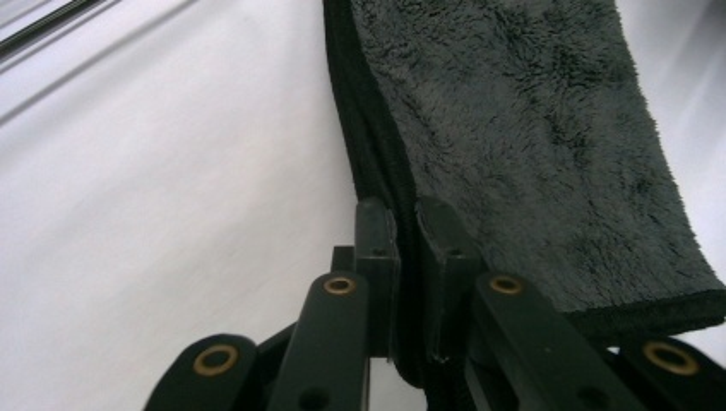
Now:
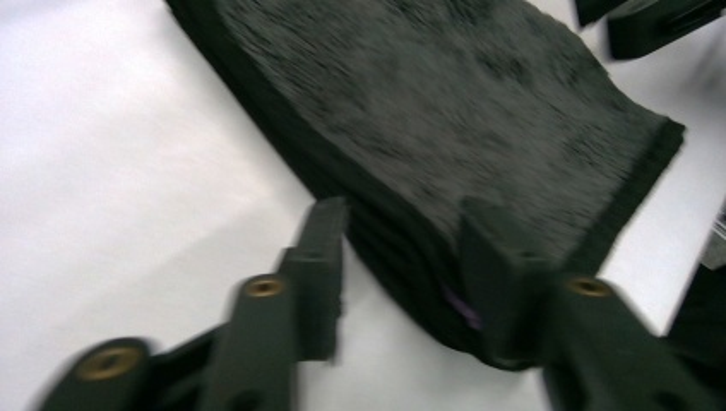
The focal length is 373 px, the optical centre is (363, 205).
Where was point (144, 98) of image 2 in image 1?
[49, 332]
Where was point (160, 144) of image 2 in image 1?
[74, 396]
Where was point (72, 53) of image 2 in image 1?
out of view
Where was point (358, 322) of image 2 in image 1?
out of view
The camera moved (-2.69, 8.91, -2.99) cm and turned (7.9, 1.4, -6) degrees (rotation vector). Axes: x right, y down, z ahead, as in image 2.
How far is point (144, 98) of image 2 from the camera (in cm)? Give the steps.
Same point in image 1: (49, 332)
Lens distortion: small
Corrected for the turn = (49, 332) rotated by (-7.9, -1.4, 6) degrees = (0, 358)
Parallax in y = 358 - 98 = 260 px
Pixels from centre = 358 - 205 = 153 px
Depth = (focal length × move down - pixels from centre × move ahead) / parallax = (373 × 8.91 - 153 × (-2.99)) / 260 = (3323.43 - (-457.47)) / 260 = 3780.9 / 260 = 14.5 cm
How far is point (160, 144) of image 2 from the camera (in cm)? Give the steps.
Same point in image 1: (74, 396)
Lens distortion: small
Corrected for the turn = (74, 396) rotated by (-7.9, -1.4, 6) degrees = (11, 435)
Parallax in y = 435 - 144 = 291 px
Pixels from centre = 435 - 205 = 230 px
Depth = (focal length × move down - pixels from centre × move ahead) / parallax = (373 × 8.91 - 230 × (-2.99)) / 291 = (3323.43 - (-687.7)) / 291 = 4011.13 / 291 = 13.8 cm
